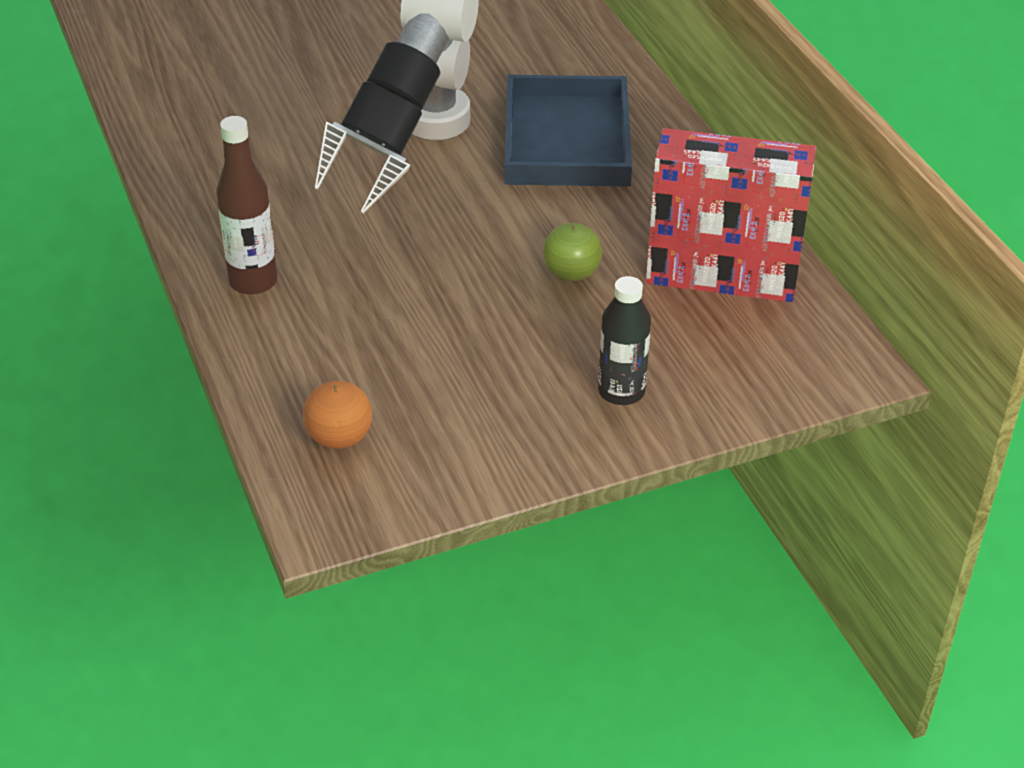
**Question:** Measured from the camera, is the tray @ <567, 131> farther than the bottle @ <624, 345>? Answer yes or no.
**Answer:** Yes

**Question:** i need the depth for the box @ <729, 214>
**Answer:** 204 centimeters

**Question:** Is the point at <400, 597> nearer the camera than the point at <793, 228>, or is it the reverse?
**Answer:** The point at <793, 228>

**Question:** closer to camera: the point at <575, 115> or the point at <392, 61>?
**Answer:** The point at <392, 61>

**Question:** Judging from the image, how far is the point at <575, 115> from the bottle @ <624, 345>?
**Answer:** 58 centimeters

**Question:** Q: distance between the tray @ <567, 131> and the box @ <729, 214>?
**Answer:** 40 centimeters

